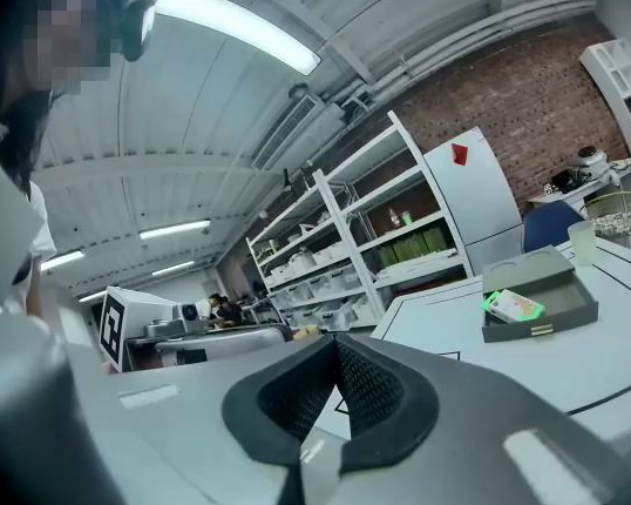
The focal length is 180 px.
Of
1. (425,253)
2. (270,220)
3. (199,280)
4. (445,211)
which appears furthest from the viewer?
(199,280)

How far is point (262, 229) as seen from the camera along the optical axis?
159.70 inches

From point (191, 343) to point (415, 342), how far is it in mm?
479

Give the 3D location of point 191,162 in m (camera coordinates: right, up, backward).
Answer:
(-1.555, 1.083, -1.847)

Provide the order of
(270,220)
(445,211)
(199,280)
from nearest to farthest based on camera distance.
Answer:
(445,211)
(270,220)
(199,280)

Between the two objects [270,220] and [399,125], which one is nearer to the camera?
[399,125]

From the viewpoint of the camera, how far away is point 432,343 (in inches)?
13.90

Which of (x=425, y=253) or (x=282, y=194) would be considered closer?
(x=425, y=253)

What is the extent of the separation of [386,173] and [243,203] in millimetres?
3151

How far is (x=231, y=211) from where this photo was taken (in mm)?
3971

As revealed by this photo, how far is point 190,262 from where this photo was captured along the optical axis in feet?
15.495

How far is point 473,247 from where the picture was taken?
114.7 cm

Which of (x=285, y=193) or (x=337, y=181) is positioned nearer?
(x=337, y=181)

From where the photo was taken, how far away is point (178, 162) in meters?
1.733

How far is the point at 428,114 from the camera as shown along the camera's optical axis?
4.877 feet

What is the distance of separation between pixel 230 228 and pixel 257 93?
3.907 metres

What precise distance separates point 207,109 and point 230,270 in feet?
16.284

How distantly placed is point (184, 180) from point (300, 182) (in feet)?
5.974

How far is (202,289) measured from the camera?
532.0 centimetres

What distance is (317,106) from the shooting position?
161.5 centimetres

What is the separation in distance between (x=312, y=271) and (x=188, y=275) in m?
4.806

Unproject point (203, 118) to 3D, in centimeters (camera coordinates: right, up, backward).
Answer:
(-122.3, 139.1, -145.6)

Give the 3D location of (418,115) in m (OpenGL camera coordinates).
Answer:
(1.185, 1.636, -1.567)
